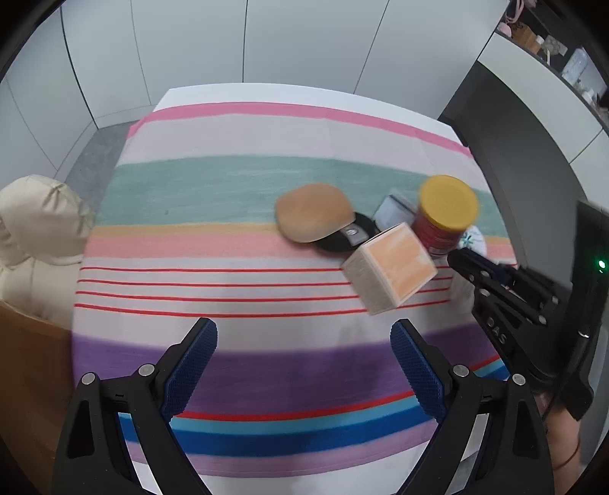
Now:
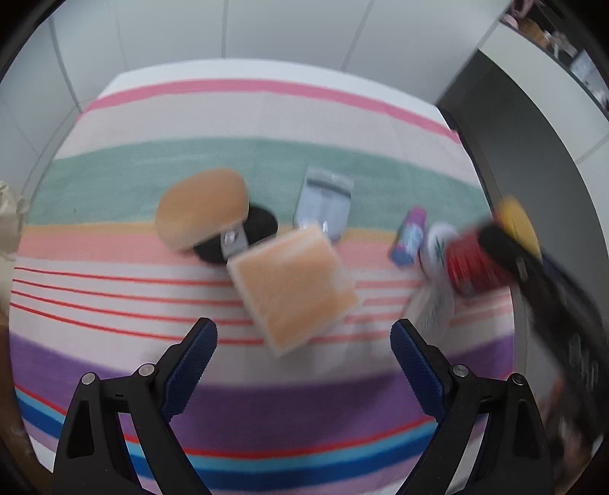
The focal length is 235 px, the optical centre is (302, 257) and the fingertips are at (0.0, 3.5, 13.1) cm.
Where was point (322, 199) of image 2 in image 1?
[396, 208]
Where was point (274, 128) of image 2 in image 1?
[343, 151]
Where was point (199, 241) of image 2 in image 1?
[326, 236]
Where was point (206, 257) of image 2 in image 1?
[323, 250]
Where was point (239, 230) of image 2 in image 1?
[358, 228]
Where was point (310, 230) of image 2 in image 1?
[402, 226]
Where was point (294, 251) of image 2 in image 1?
[397, 239]
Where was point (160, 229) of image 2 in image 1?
[284, 228]
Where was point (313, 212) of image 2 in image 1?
[388, 217]
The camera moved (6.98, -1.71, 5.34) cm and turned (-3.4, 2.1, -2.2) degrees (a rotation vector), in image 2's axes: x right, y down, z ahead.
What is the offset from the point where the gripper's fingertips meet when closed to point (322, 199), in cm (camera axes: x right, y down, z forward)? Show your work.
In image 1: (396, 208)
Lens distortion: too large to triangulate
Depth by eye ≈ 15.9 cm
Right of the camera ≈ 1.4 cm
Down from the camera ≈ -4.1 cm
Offset = (right, down, depth) − fingertips = (1.4, -4.1, 15.9) − (0.0, 3.5, 13.1) = (1.4, -7.6, 2.8) cm
Between the fingers? no
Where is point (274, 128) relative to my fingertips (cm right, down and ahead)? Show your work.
In image 1: (343, 151)
Lens distortion: too large to triangulate
Depth by eye ≈ 19.3 cm
Right of the camera ≈ -2.6 cm
Down from the camera ≈ -12.0 cm
Offset = (right, down, depth) − fingertips = (-2.6, -12.0, 19.3) − (0.0, 3.5, 13.1) = (-2.6, -15.5, 6.2) cm
Between the fingers? no
